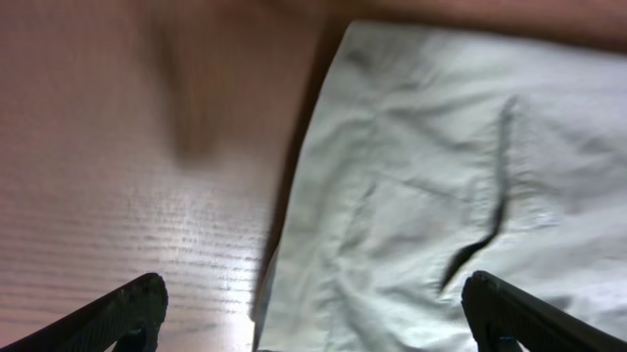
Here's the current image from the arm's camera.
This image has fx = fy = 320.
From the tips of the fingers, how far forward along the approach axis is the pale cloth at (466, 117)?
11.7 cm

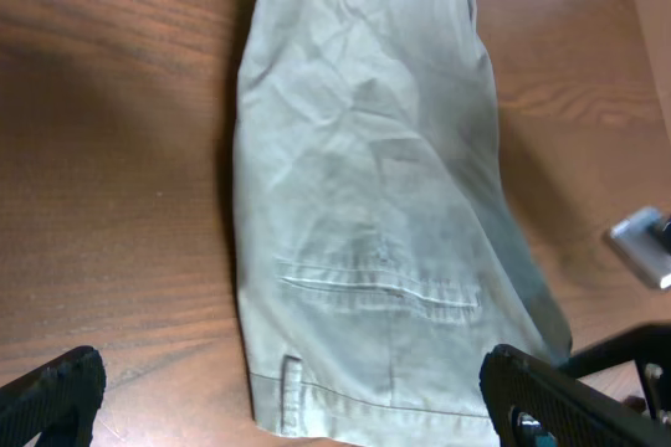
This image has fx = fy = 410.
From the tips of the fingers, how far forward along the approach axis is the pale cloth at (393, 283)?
19.7 cm

